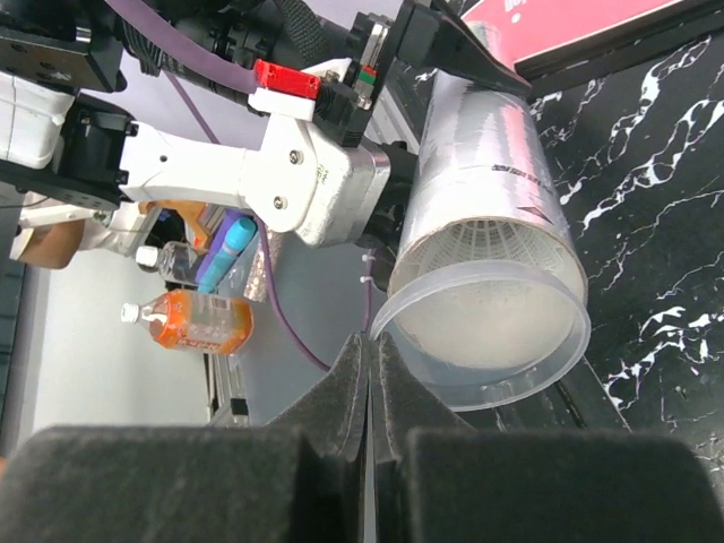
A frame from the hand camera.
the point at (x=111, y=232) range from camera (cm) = 150.5
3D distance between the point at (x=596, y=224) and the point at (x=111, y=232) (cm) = 145.6
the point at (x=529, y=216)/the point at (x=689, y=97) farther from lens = point at (x=689, y=97)
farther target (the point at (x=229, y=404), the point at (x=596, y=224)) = point at (x=229, y=404)
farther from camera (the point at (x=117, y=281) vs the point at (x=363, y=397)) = point at (x=117, y=281)
